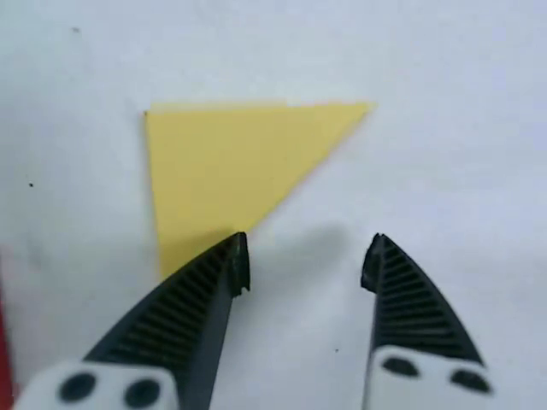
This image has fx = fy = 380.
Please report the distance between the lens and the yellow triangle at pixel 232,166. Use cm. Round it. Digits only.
14

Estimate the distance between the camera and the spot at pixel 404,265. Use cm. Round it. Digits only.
11

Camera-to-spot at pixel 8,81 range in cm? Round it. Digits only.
14

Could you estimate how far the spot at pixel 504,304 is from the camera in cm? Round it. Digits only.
16

